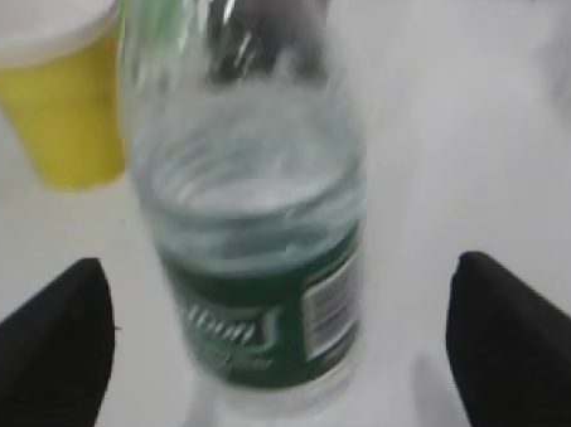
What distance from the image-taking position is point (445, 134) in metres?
0.38

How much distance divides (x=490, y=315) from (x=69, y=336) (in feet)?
0.22

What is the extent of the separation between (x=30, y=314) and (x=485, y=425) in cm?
7.6

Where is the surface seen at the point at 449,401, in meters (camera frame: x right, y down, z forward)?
(0.064, 0.073, 0.248)

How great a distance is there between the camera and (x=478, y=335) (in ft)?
0.35

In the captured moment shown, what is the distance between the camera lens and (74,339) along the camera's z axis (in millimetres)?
103

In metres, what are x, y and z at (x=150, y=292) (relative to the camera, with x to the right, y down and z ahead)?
(-0.066, 0.039, 0.308)

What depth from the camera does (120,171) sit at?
36.8 centimetres

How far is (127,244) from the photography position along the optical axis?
33.1cm

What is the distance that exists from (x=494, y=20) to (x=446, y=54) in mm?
58

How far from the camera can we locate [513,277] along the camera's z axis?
4.23 inches

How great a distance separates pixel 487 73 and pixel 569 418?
38.7 centimetres

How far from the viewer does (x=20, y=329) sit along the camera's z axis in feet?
0.30

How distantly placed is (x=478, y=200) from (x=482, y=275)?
23.5 cm

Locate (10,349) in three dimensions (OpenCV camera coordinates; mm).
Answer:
(-38, 19, 87)

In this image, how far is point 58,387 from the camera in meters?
0.10

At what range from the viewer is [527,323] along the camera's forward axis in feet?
0.30

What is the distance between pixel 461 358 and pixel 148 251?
238 millimetres
